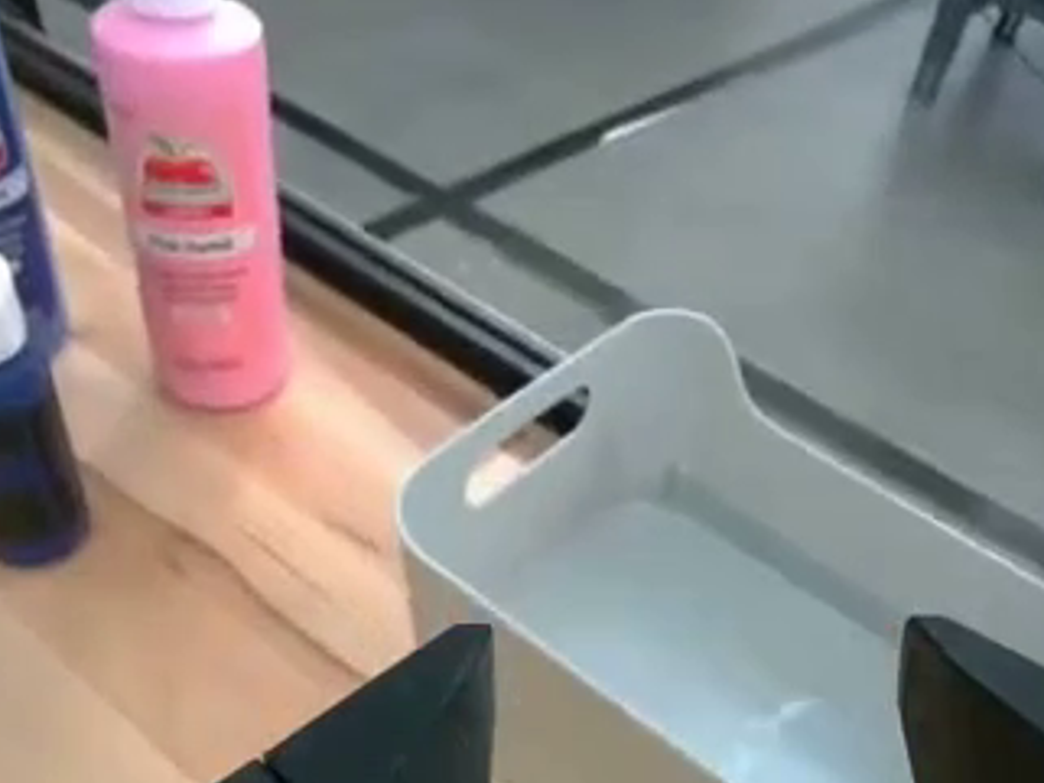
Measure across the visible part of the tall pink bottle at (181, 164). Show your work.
True size ≈ 4.5 cm
Opposite edges: (123, 172), (271, 153)
Apparent size = sqrt((271 - 123)^2 + (172 - 153)^2) = 149 px
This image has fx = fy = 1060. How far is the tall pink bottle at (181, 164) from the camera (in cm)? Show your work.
Depth = focal length * true size / apparent size = 1060 * 4.5 / 149 = 32.0 cm
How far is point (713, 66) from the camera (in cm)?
271.9
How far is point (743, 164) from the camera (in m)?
2.378
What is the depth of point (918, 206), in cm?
236.9
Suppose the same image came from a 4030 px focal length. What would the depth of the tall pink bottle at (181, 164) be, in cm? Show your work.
Depth = focal length * true size / apparent size = 4030 * 4.5 / 149 = 121.7 cm
